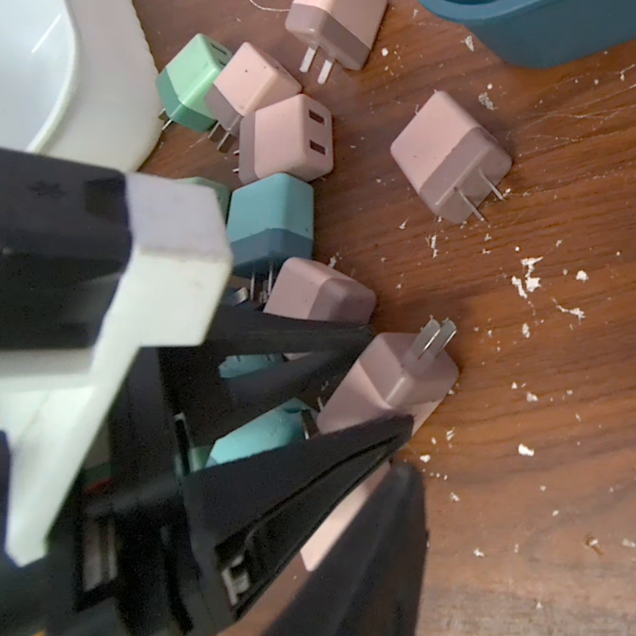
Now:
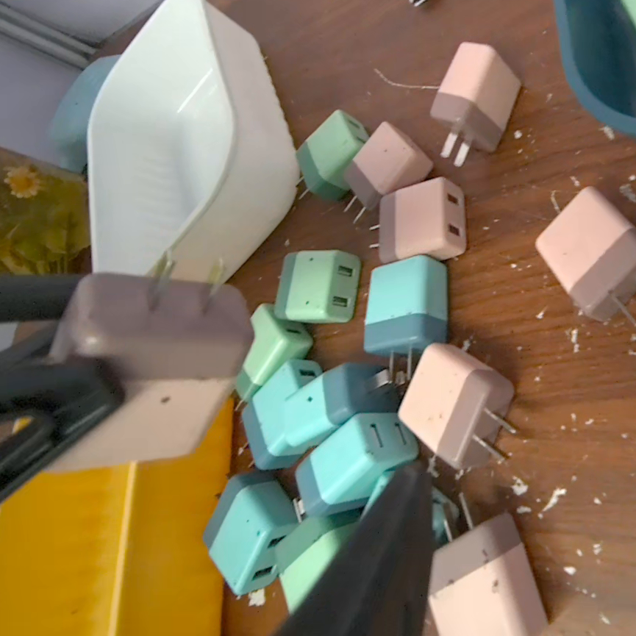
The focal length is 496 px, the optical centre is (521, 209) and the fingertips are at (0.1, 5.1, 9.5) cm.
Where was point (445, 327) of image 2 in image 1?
[310, 245]
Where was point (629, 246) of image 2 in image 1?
[473, 143]
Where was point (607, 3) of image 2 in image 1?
out of view
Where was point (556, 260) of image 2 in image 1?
[407, 164]
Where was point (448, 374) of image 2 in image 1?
[304, 285]
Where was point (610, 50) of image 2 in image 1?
out of view
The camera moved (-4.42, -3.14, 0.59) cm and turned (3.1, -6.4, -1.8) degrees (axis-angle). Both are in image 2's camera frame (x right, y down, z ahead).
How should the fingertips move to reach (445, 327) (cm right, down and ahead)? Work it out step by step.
Match in image 1: (310, 245)
Lens distortion: small
Without the rotation = (310, 245) rotated by (-3.1, 6.4, 1.8) degrees = (370, 265)
Parallax in x = 370 - 445 = -75 px
Pixels from centre = 370 - 521 = -151 px
Depth = (focal length · move right - pixels from centre · move ahead) / parallax = (496 · (-4.42) - (-151) · 0.59) / (-75) = (-2192.32 - (-89.09)) / (-75) = -2103.23 / (-75) = 28.0 cm
Right of the camera ≈ -4.3 cm
Down from the camera ≈ 6.3 cm
From the fingertips = (right, down, depth) - fingertips = (-4.3, 6.3, 28.0) - (0.1, 5.1, 9.5) = (-4.4, 1.2, 18.5) cm
Between the fingers? no
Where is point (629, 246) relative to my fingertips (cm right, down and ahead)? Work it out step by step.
Match in image 1: (473, 143)
Lens distortion: small
Without the rotation = (473, 143) rotated by (-3.1, 6.4, 1.8) degrees = (530, 170)
Parallax in x = 530 - 629 = -99 px
Pixels from centre = 530 - 521 = 9 px
Depth = (focal length · move right - pixels from centre · move ahead) / parallax = (496 · (-4.42) - 9 · 0.59) / (-99) = (-2192.32 - 5.31) / (-99) = -2197.63 / (-99) = 22.2 cm
Right of the camera = (x - centre x) · depth / focal length = (629 - 521) · 22.2 / 496 = 4.8 cm
Down from the camera = (y - centre y) · depth / focal length = (246 - 209) · 22.2 / 496 = 1.7 cm
From the fingertips = (right, down, depth) - fingertips = (4.8, 1.7, 22.2) - (0.1, 5.1, 9.5) = (4.7, -3.4, 12.7) cm
Between the fingers? no
